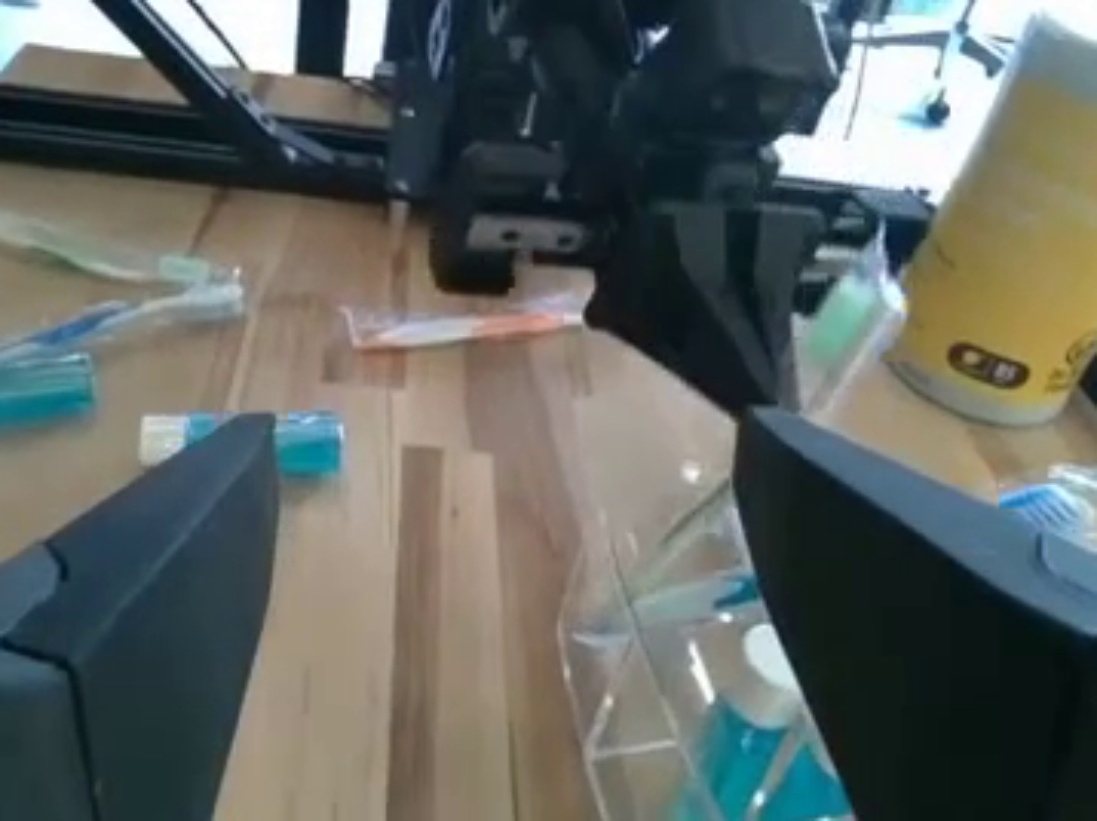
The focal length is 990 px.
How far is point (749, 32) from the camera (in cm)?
32.0
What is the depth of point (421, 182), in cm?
65.2
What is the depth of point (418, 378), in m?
0.524
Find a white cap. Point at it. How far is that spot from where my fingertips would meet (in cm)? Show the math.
Where the fingertips would meet: pixel (528, 444), depth ≈ 10.9 cm
White cap: pixel (761, 687), depth ≈ 29.0 cm
Ahead = object depth - fingertip depth = 29.0 - 10.9 = 18.1 cm
Right of the fingertips ≈ 8.6 cm
Down from the fingertips ≈ 10.3 cm
Distance = sqrt(ahead^2 + right^2 + down^2) = sqrt(18.1^2 + 8.6^2 + 10.3^2) = 22.5 cm
